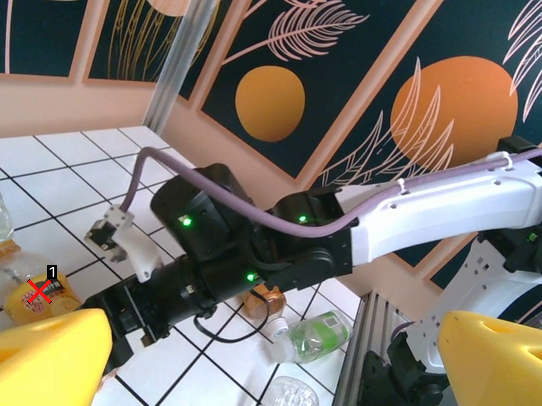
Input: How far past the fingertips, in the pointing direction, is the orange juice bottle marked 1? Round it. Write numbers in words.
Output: twenty centimetres
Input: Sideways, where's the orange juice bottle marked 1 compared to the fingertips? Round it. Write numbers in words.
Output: left twenty-four centimetres
